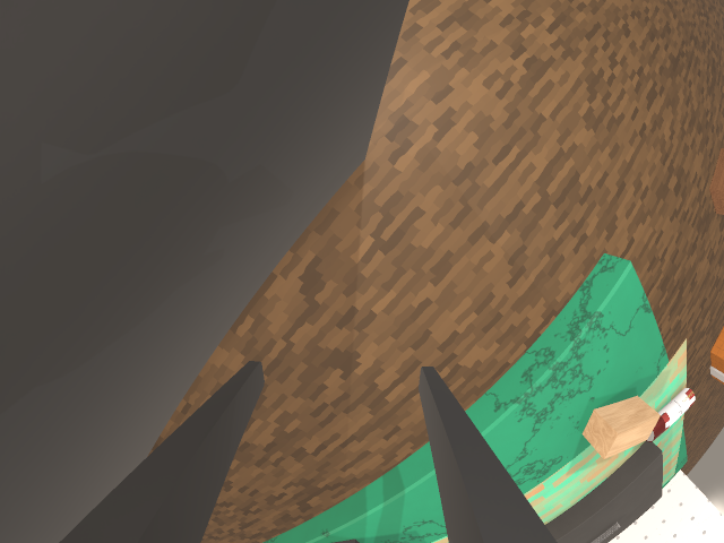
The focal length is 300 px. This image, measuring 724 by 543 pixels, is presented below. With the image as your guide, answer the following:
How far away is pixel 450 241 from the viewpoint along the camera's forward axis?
790mm

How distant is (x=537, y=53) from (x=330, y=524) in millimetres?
1154

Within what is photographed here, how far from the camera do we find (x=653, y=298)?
86.2cm

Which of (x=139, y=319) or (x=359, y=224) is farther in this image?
(x=359, y=224)

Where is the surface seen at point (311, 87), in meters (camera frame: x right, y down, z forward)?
(-0.023, -0.084, 0.120)

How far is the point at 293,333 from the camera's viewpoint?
33.06 inches

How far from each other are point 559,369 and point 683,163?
153.1cm

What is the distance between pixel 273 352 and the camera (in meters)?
0.853

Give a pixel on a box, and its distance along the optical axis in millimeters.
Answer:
[610,494], 167 millimeters

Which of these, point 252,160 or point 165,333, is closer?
point 252,160

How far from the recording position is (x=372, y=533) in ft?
0.586

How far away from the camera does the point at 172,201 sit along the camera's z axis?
0.090 meters

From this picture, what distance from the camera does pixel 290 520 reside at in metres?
1.077

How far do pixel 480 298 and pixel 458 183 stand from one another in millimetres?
330

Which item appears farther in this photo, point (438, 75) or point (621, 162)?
point (621, 162)

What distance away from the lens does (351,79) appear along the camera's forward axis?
154 millimetres

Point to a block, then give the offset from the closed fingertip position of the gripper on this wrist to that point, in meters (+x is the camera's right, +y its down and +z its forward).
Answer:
(620, 425), offset (0.184, 0.060, 0.009)

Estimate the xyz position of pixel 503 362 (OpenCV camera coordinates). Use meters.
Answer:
(0.464, 0.298, 0.885)

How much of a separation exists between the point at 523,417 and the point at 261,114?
8.27 inches

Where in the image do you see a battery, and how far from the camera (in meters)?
(670, 412), 0.153 meters
